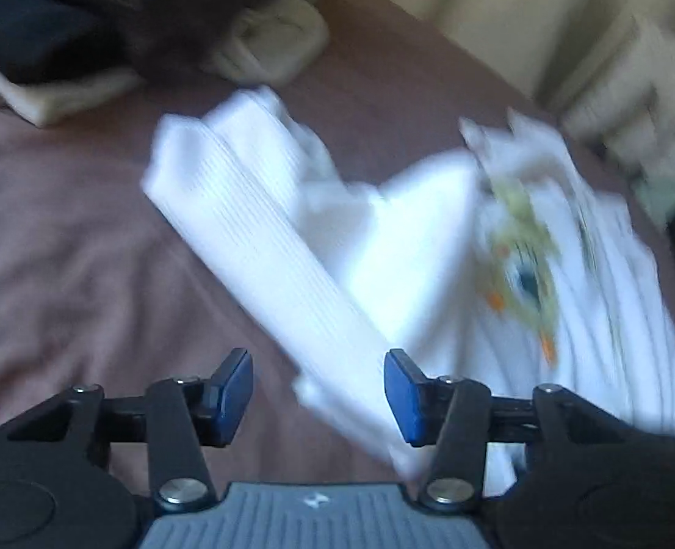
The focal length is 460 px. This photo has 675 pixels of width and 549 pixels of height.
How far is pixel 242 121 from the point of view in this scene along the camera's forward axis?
243mm

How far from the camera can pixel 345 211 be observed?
25.5cm

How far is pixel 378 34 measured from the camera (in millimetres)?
580

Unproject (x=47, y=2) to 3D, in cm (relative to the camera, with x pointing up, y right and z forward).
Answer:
(15.3, -16.2, 18.5)

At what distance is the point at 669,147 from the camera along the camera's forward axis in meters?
1.08

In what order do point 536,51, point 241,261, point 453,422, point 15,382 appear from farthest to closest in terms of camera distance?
point 536,51, point 241,261, point 15,382, point 453,422

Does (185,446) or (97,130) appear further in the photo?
(97,130)

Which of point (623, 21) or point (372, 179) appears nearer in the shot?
point (372, 179)

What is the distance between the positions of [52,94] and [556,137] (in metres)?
0.66

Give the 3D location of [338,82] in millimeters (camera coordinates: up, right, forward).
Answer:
(183, 2, 411)

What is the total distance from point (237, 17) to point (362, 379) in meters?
0.28

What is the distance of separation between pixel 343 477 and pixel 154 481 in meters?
0.15

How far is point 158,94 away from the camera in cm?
26.8

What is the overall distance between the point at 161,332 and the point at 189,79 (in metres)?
0.20

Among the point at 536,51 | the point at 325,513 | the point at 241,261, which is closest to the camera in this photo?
the point at 325,513

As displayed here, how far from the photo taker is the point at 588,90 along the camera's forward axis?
1.13 m

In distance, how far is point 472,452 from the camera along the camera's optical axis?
72mm

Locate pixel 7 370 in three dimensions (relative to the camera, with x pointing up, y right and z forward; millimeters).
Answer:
(-39, -128, 141)

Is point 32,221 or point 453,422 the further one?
point 32,221

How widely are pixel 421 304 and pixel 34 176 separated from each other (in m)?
0.21

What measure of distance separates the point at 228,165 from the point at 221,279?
57mm

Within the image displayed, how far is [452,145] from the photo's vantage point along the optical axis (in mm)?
467

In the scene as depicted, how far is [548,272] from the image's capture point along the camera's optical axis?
1.244 ft
